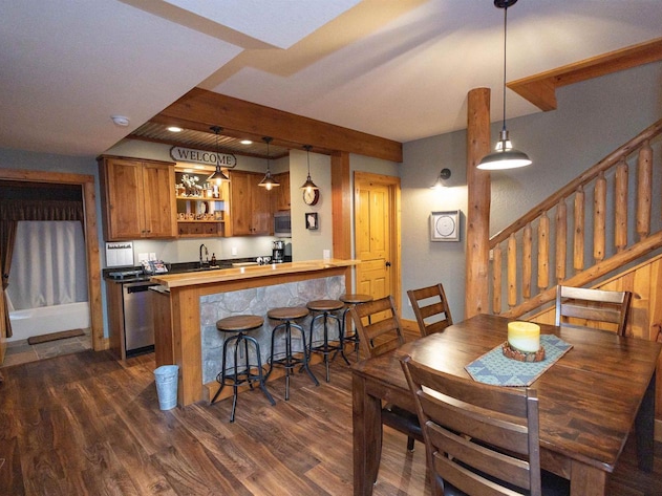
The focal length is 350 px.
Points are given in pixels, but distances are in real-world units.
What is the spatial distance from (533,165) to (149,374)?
15.3 ft

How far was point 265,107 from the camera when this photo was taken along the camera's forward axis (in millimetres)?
3444

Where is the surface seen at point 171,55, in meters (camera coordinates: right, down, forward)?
(-0.85, -1.02, 1.88)

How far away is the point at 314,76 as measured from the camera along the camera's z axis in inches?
109

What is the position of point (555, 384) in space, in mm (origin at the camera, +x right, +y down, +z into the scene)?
(934, 567, 1471)

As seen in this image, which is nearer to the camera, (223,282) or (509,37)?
(509,37)

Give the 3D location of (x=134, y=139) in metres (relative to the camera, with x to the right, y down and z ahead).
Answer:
(-2.56, -1.41, 4.62)

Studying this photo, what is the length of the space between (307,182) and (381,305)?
2.28m

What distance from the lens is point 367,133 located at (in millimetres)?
4499

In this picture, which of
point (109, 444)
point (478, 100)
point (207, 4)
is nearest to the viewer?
point (207, 4)

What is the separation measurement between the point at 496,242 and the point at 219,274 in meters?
2.55

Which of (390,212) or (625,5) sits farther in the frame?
(390,212)

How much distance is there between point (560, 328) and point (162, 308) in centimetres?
311

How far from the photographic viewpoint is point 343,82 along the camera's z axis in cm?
290

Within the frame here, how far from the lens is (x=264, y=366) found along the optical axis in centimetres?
349

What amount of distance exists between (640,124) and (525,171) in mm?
1007

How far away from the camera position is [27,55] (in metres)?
1.80

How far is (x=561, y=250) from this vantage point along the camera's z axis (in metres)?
2.85

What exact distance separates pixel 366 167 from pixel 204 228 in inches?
109

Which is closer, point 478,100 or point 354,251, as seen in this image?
point 478,100

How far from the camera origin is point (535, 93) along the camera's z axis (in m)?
3.22

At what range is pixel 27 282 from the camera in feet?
17.1

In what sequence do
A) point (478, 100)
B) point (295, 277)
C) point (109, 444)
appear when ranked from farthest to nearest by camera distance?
point (295, 277), point (478, 100), point (109, 444)
